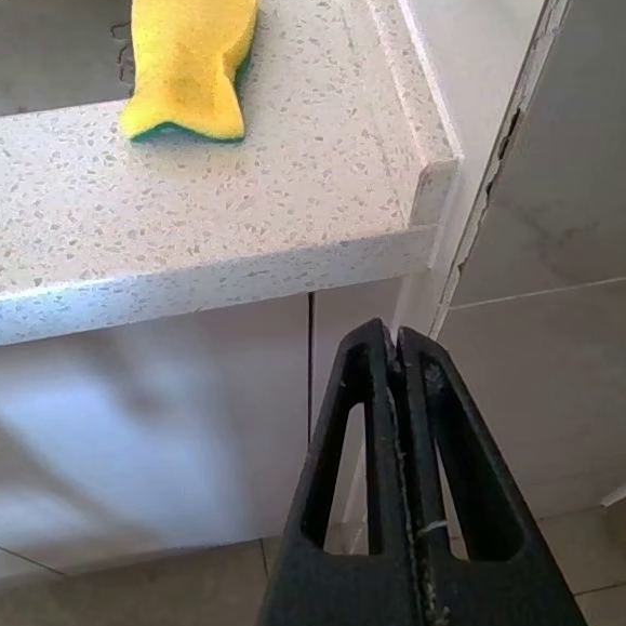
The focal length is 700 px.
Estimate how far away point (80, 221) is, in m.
0.299
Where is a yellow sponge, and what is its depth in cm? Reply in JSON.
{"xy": [190, 18], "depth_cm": 31.5}
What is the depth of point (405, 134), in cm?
27.9
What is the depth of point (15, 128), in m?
0.320
